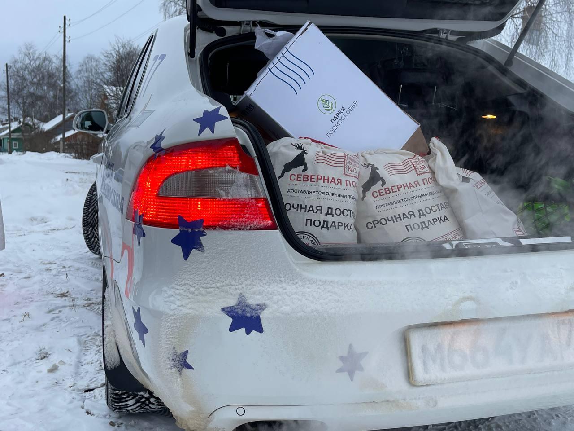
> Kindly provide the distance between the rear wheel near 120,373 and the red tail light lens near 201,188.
about 2.2 ft
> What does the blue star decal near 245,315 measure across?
about 0.3 ft
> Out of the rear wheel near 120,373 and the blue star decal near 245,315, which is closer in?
the blue star decal
